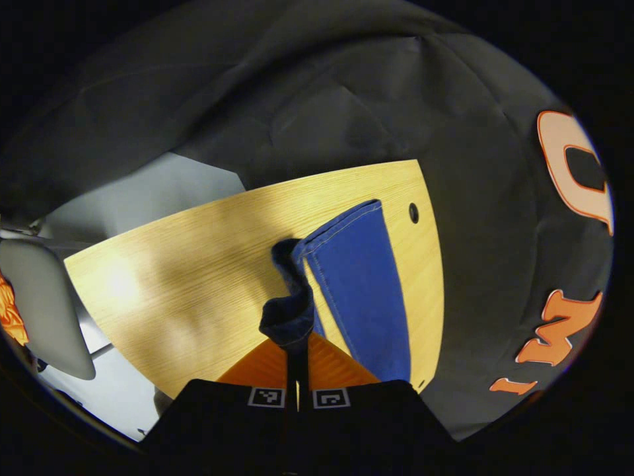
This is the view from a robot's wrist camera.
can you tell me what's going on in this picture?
a gripper with orange and black fingers is at a piece of folded blue fabric on a pale wooden board, with black material bearing big letters behind it.
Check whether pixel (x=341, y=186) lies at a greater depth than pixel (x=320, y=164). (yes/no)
No
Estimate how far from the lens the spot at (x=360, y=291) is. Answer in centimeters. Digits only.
34.2
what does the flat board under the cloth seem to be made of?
it looks like it's made of light-coloured wood.
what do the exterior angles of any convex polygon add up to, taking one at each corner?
they always add up to 360 degrees.
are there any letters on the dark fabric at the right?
yes, a few big ones
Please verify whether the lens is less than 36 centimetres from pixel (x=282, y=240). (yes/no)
Yes
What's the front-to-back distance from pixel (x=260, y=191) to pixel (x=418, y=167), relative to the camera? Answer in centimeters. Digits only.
28.0
